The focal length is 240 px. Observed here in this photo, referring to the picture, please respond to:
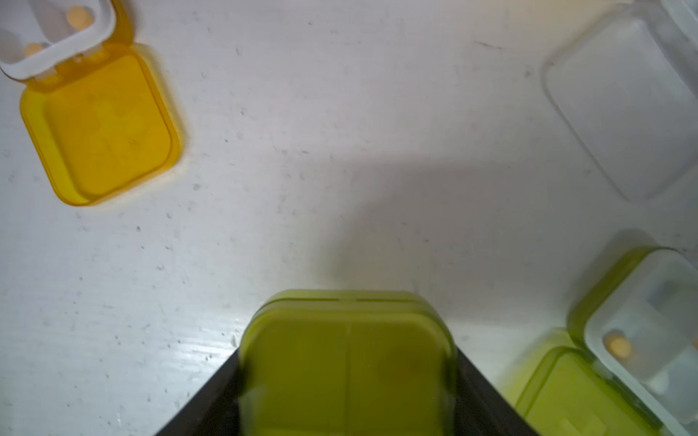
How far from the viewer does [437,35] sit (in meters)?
0.146

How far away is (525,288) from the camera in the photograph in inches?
5.68

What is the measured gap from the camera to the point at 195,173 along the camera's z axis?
144 millimetres

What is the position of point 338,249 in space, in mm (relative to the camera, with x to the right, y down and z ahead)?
(-5, 19, 144)

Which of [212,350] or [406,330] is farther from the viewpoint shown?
[212,350]

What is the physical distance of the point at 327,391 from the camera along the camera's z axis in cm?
7.6

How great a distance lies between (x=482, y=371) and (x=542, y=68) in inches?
6.76

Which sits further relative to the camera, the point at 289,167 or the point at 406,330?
the point at 289,167

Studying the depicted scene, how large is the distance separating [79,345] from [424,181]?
0.727 feet

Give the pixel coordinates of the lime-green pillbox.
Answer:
(348,358)

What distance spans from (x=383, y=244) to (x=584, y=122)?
138 millimetres

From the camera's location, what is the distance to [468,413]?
7.4 centimetres

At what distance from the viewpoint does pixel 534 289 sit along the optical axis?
0.473ft

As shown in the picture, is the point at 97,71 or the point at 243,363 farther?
the point at 97,71

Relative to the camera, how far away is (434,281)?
144 mm

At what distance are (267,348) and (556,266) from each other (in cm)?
16.4

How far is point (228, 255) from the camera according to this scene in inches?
5.66

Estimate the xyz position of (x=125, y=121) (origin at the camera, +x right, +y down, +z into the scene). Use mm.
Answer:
(-129, -51, 143)
